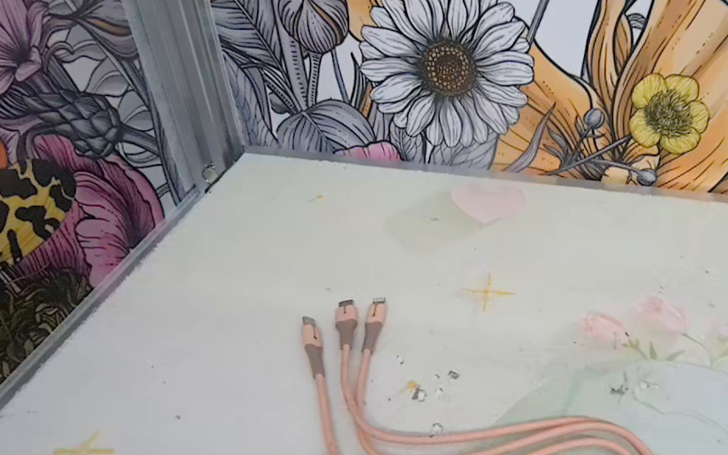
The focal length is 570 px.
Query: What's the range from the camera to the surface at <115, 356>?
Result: 31.7 centimetres
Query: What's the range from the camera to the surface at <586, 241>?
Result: 35.0 centimetres
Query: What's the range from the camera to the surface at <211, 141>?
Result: 51.0 centimetres
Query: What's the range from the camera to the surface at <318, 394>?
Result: 27.7 centimetres
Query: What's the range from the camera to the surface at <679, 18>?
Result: 36.5 centimetres
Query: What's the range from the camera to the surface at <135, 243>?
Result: 47.8 centimetres
